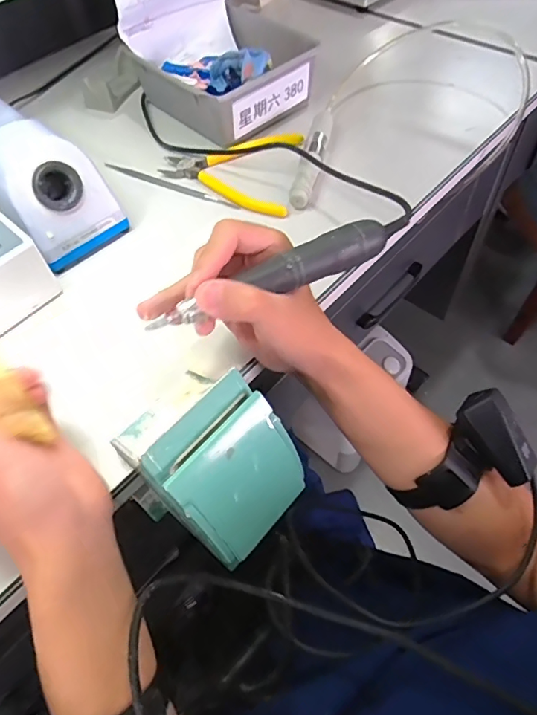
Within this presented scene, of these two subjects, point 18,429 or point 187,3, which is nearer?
point 18,429

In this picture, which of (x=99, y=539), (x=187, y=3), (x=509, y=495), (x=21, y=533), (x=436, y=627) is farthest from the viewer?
(x=187, y=3)

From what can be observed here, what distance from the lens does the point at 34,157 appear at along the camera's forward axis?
1.316ft

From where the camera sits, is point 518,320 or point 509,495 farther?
point 518,320

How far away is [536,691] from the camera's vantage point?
22.4cm

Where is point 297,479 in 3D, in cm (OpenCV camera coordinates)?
(1.9, 8.0, 31.9)

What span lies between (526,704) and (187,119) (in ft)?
1.887

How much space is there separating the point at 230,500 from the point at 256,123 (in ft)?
1.402

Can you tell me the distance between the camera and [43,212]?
0.408 metres

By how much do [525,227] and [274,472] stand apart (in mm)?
1123

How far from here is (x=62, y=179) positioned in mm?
410

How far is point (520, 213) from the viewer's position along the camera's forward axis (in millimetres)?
1116

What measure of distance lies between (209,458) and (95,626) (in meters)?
0.111

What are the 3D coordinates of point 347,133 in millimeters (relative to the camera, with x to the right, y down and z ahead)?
(89, -251, 544)

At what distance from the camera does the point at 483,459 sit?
14.50 inches

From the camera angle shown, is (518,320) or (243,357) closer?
(243,357)

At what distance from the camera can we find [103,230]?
1.451 feet

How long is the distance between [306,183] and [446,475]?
0.287 m

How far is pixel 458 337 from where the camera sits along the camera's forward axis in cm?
133.5

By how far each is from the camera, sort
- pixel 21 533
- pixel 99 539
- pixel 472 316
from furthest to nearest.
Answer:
pixel 472 316, pixel 99 539, pixel 21 533

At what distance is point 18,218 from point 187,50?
33.5 cm

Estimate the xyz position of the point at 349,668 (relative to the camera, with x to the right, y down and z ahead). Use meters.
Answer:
(0.053, 0.204, 0.318)

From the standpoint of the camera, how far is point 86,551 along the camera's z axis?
26.9 cm
